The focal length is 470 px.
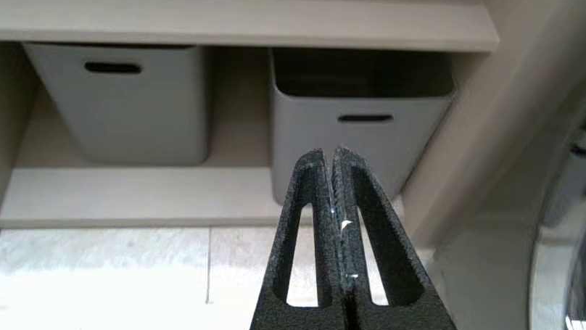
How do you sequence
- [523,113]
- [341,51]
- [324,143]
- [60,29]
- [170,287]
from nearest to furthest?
[60,29] < [523,113] < [324,143] < [170,287] < [341,51]

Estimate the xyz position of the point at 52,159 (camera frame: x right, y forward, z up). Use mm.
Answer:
(-446, 870, 10)

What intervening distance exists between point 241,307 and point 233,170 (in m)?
0.257

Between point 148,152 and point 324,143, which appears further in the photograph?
point 148,152

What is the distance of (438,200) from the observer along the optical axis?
29.20 inches

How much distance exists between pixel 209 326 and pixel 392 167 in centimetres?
39.9

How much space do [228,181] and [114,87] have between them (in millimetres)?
274

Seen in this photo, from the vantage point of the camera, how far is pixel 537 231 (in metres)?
0.486

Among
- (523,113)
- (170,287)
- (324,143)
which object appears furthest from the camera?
(170,287)

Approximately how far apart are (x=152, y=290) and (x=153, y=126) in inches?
10.92

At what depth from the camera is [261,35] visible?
532mm

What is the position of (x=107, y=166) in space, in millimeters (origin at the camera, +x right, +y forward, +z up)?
(-345, 876, -2)

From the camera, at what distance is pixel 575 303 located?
410 millimetres

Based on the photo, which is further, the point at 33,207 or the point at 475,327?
the point at 33,207

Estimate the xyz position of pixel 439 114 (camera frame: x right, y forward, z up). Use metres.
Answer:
(0.206, 0.668, 0.072)

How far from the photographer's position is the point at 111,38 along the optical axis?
1.709 feet

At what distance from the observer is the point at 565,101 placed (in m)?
0.463

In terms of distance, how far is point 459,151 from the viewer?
2.169 ft

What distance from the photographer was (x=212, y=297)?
0.798 metres

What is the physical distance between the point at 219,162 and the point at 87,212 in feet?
0.823

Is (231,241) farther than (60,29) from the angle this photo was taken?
Yes

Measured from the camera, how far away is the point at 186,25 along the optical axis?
0.527 metres

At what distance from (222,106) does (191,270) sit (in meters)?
0.343
